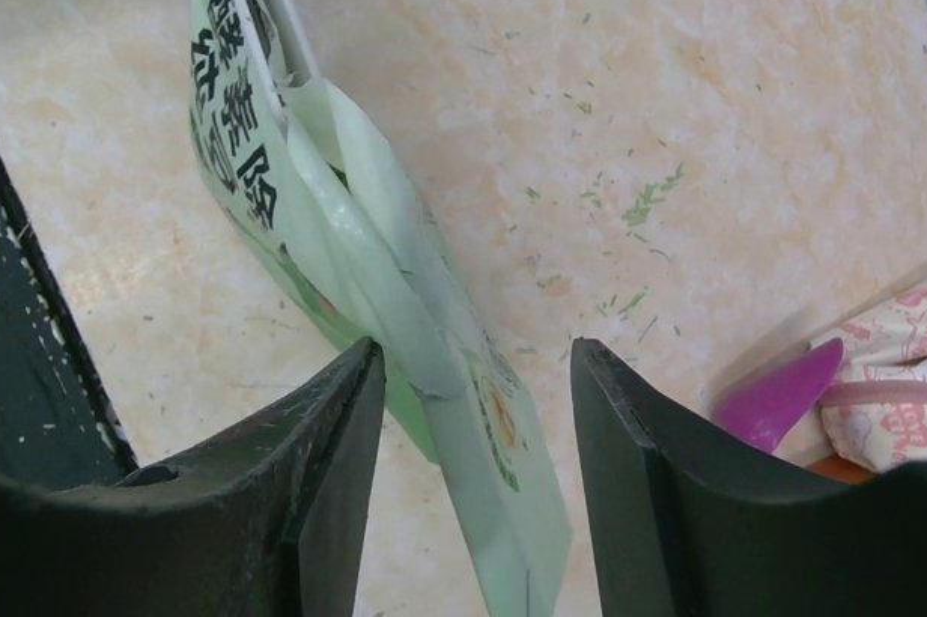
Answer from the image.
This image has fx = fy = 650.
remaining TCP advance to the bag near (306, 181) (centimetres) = 3.0
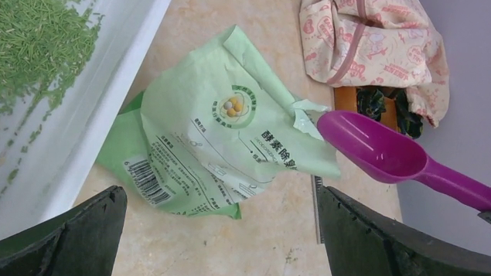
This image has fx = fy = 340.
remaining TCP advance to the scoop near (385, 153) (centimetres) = 15.6
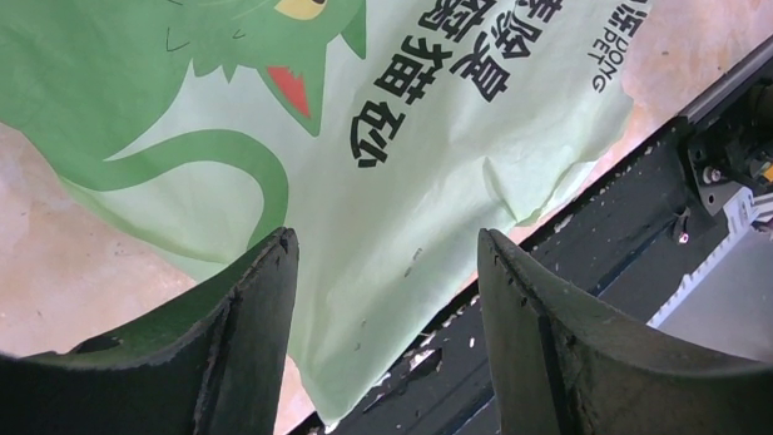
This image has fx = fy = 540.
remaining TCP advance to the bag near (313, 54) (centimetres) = 10.3
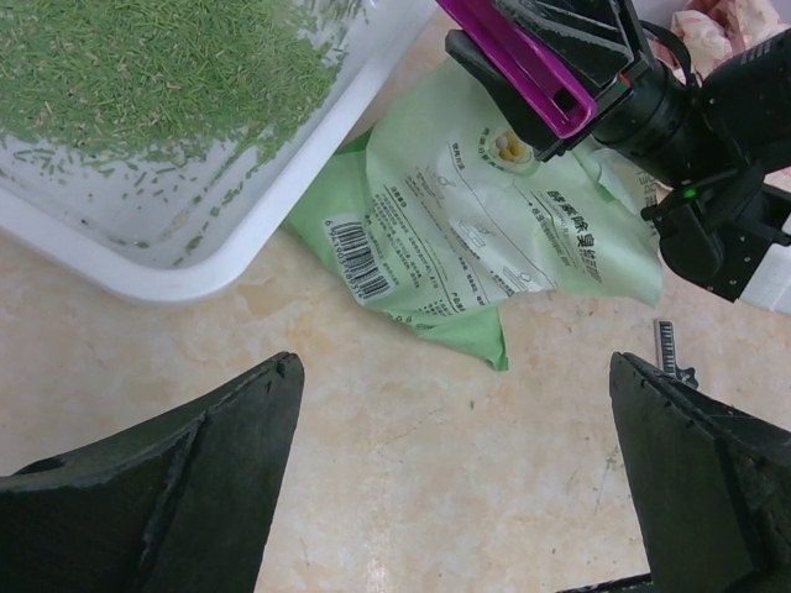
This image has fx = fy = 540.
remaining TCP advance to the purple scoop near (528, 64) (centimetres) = 17.5
